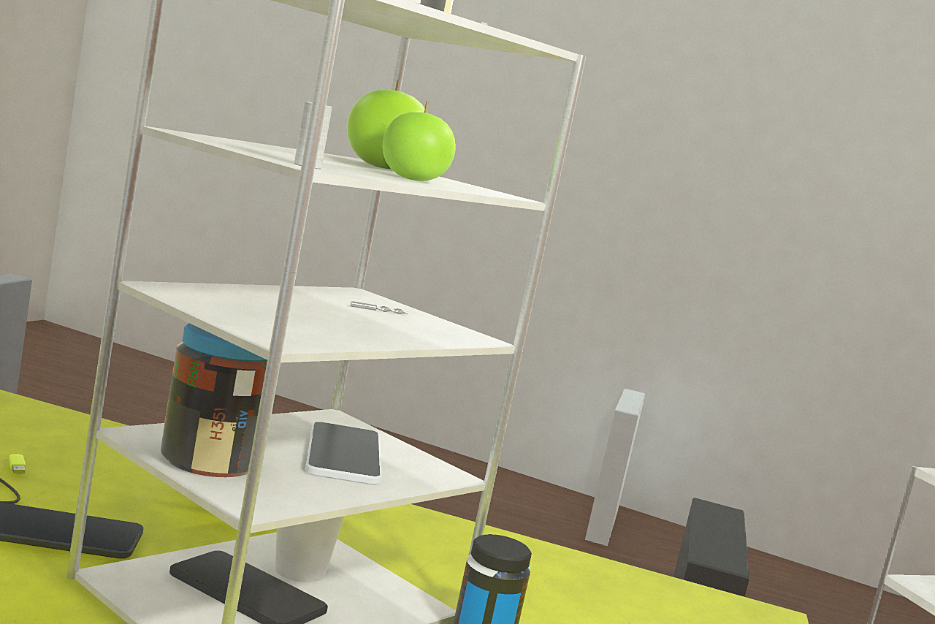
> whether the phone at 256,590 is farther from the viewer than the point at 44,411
No.
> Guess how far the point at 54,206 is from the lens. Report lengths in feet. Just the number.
16.6
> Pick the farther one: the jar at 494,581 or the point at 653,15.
point at 653,15
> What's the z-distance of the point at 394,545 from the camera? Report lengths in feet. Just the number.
4.0
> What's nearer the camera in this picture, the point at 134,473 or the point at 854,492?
point at 134,473
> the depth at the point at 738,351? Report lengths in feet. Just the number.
13.0
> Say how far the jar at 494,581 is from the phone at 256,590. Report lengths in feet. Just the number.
0.7
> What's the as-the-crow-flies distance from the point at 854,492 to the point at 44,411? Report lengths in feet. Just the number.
10.3
